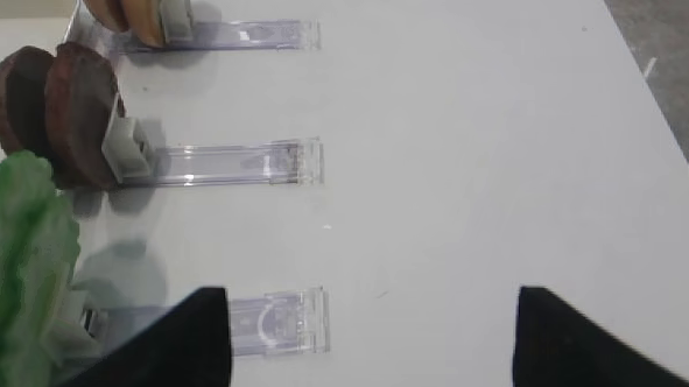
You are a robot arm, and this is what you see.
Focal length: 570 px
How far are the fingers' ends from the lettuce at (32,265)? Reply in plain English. It measures 18.0 centimeters.
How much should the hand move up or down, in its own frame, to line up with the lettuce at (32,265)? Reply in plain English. It's 4.1 centimeters down in the gripper's frame.
